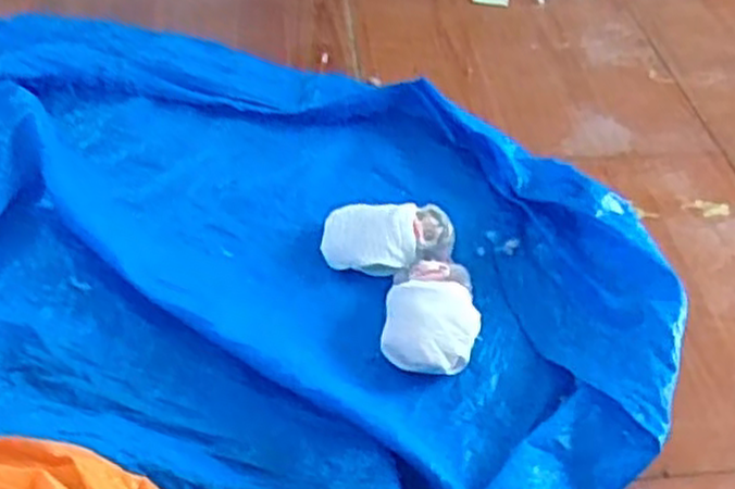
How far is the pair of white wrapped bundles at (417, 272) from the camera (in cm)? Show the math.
Edge pixels: (409, 203), (409, 373)
Actual span ≈ 22.6 cm
Span in pixels = 373 - 203 = 170 px
Focal length ≈ 840 px
Depth = focal length × actual span / span in pixels = 840 × 22.6 / 170 = 111.7 cm
